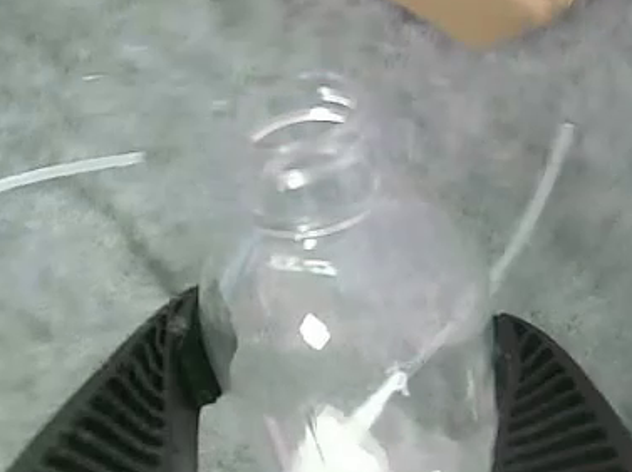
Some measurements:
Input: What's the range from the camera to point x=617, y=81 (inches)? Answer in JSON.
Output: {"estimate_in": 9.4}
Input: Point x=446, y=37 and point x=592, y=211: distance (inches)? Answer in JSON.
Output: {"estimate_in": 2.9}
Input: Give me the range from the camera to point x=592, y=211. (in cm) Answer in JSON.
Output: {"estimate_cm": 23.7}
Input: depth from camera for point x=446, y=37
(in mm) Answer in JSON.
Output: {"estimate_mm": 235}
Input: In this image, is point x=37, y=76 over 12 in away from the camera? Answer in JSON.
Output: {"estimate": false}
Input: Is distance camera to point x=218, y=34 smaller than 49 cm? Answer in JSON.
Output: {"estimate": true}
